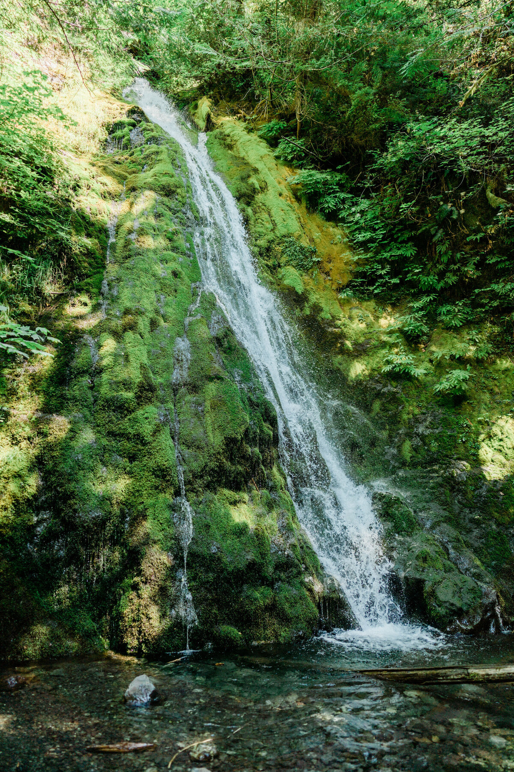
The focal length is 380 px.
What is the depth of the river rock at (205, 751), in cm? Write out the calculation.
Opposite edges: (189, 752), (218, 752)
True size ≈ 17.1 cm
Apparent size = 218 − 189 = 29 px
Depth = focal length × true size ÷ apparent size = 380 × 17.1 ÷ 29 = 224.1 cm
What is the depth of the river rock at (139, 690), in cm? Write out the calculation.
Opposite edges: (125, 702), (153, 684)
True size ≈ 25.4 cm
Apparent size = √((153 − 125)² + (702 − 684)²) = 33 px
Depth = focal length × true size ÷ apparent size = 380 × 25.4 ÷ 33 = 292.5 cm
